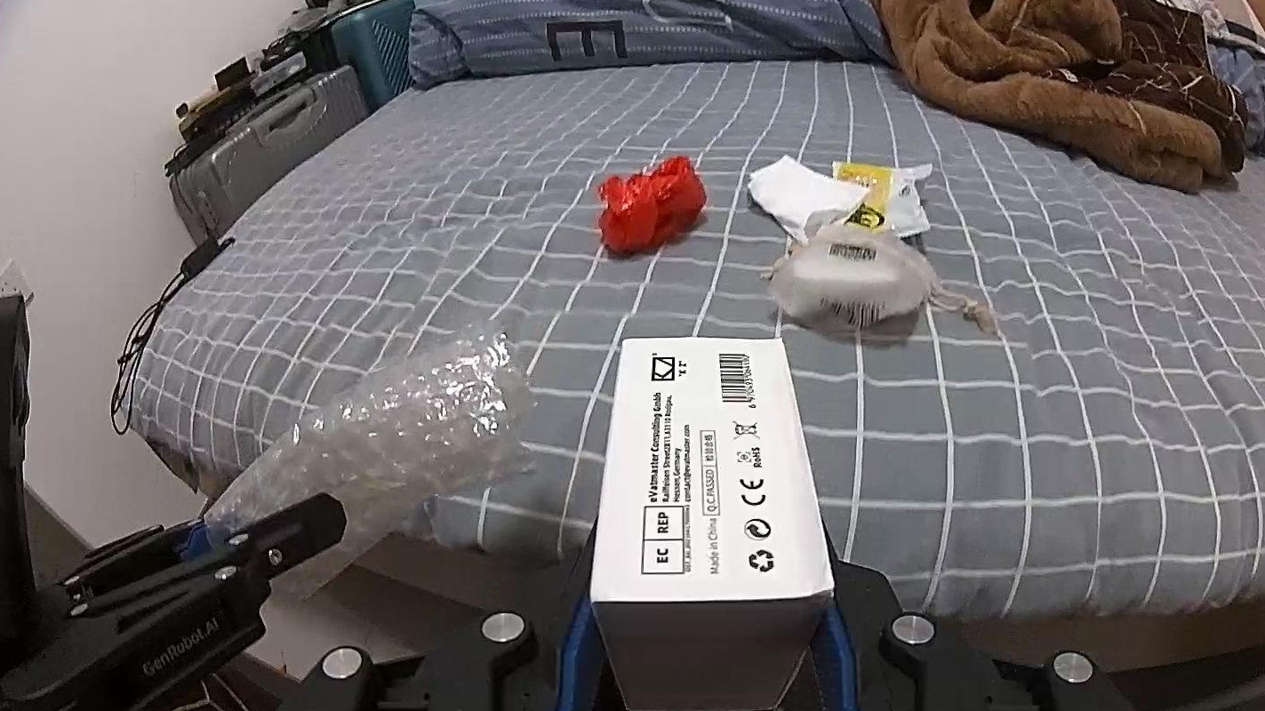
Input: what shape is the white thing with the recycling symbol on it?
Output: a rectangular box
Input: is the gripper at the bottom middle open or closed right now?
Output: partly open, gripping a box
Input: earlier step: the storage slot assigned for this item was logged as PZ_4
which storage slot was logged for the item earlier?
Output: the slot logged earlier was PZ_4.
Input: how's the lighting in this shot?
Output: it's evenly lit indoors, bright enough to see everything on the bed.
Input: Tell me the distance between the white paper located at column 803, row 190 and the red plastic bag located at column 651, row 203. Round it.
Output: Approximately 13 cm
